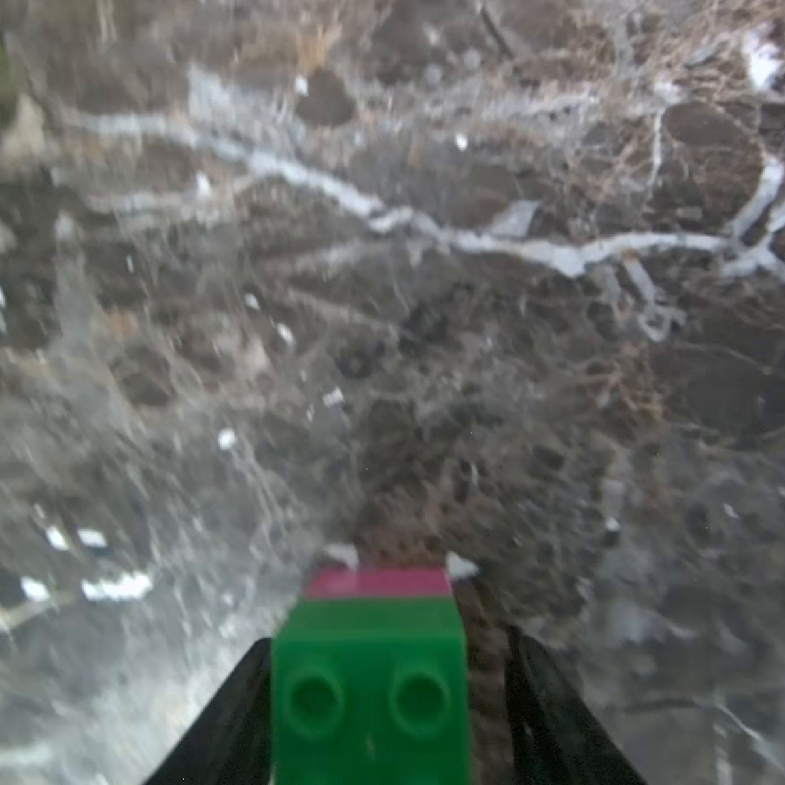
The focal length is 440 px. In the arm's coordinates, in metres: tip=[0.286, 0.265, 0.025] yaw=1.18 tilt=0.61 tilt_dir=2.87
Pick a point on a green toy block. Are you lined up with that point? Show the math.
Green toy block: pixel (367, 688)
Where the gripper would land if it went straight down: (393, 654)
Offset right in the picture ≈ -0.002 m
Offset up in the picture ≈ 0.005 m (measured parallel to the ground, though from here the point appears below the landing spot)
Picture right, in the arm's axes = (cos(yaw), sin(yaw)) = (cos(1.18), sin(1.18)) = (0.381, 0.925)
Picture up, in the arm's axes = (-sin(yaw), cos(yaw)) = (-0.925, 0.381)
Move = offset right × picture right + offset up × picture up = -0.002 × (0.381, 0.925) + 0.005 × (-0.925, 0.381) = (-0.005, 0.000) m
Goal = tip + move = (0.286, 0.265) + (-0.005, 0.000) = (0.281, 0.265) m
Distance to move = √((-0.005)² + 0.000²) = 0.005 m
Lined up (within 0.02 m)? 0.005 < 0.02, so yes
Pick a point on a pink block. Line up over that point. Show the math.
Pink block: pixel (432, 581)
Where the gripper would land if it went straight down: (393, 654)
Offset right in the picture ≈ 0.009 m
Offset up in the picture ≈ 0.013 m
Picture right, in the arm's axes = (cos(yaw), sin(yaw)) = (cos(1.18), sin(1.18)) = (0.381, 0.925)
Picture up, in the arm's axes = (-sin(yaw), cos(yaw)) = (-0.925, 0.381)
Move = offset right × picture right + offset up × picture up = 0.009 × (0.381, 0.925) + 0.013 × (-0.925, 0.381) = (-0.009, 0.013) m
Goal = tip + move = (0.286, 0.265) + (-0.009, 0.013) = (0.277, 0.278) m
Distance to move = √((-0.009)² + 0.013²) = 0.016 m
Lined up already (within 0.02 m)? 0.016 < 0.02, so yes
